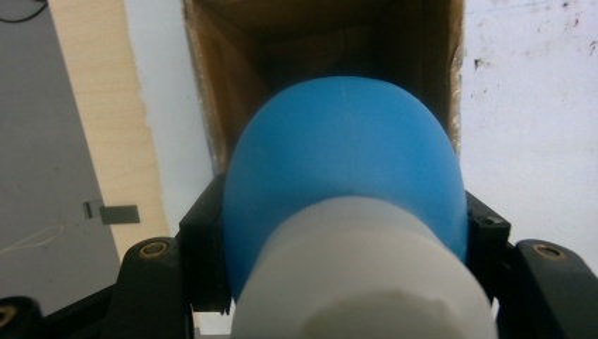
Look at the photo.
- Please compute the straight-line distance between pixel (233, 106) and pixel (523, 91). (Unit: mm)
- Just about 253 millimeters.
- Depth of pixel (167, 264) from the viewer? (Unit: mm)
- It's 64 millimeters away.
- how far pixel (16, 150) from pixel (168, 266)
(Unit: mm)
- The distance is about 1384 millimeters.
